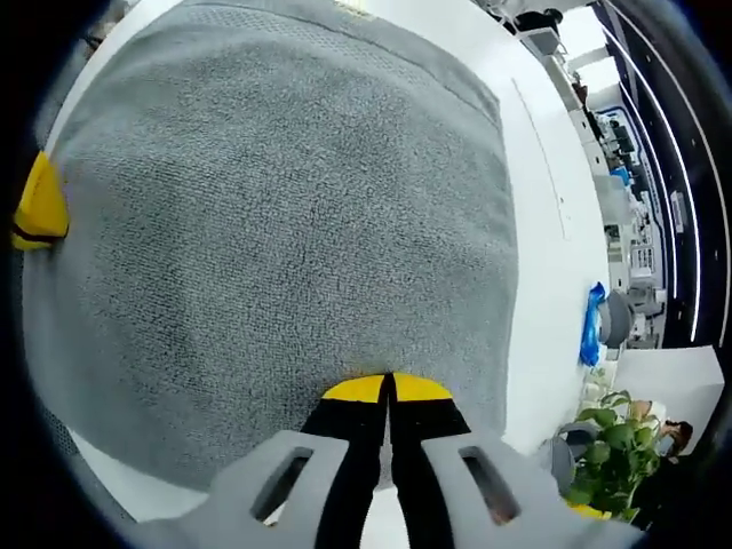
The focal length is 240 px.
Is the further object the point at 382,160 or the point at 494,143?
the point at 494,143

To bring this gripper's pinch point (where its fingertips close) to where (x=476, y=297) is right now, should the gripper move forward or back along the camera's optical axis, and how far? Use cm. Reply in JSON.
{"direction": "forward", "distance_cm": 2.6}

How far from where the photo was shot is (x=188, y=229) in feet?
0.256

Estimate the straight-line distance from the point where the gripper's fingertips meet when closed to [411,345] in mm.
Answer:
14

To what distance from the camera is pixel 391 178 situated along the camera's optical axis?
0.129 metres

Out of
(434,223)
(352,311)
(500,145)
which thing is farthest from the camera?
(500,145)

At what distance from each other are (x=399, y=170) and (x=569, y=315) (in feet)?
1.084

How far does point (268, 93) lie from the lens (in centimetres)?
9.6

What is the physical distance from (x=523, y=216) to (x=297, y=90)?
221mm

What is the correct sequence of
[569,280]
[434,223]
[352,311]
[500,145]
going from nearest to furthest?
[352,311] < [434,223] < [500,145] < [569,280]

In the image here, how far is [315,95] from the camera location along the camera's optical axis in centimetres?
10.9

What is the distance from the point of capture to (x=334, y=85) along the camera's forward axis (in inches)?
4.54

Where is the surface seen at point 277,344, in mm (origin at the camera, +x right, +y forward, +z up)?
(-44, 93, -33)

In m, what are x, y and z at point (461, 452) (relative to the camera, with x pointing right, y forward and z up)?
(0.024, 0.052, -0.054)

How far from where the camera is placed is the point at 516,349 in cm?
18.6

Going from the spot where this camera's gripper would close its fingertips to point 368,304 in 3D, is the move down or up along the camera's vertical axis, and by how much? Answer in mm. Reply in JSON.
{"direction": "up", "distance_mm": 37}

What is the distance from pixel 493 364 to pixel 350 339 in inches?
4.80

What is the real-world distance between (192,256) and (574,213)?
51.5 cm

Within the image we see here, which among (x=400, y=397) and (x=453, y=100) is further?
(x=453, y=100)

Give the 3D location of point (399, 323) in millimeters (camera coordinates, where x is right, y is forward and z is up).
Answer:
(10, 122, -29)

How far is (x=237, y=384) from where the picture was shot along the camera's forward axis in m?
0.081

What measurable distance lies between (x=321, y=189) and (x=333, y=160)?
0.018 m

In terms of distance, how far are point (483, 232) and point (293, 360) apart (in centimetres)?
14.9

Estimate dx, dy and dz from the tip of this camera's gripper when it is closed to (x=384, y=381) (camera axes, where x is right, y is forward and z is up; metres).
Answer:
(-0.009, -0.026, 0.003)

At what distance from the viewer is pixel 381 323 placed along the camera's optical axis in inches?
4.62

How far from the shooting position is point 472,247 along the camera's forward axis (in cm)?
15.6

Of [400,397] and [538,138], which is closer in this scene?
[400,397]
